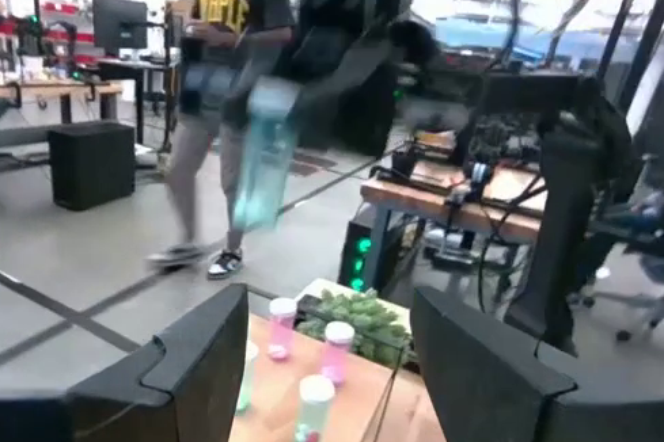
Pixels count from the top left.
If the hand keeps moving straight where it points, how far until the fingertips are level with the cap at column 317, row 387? 18.3cm more.
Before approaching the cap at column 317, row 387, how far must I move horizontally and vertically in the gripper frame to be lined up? You'd move 0.4cm right and 17.6cm down.
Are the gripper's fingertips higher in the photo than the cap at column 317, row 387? Yes.
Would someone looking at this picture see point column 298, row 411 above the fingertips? No.
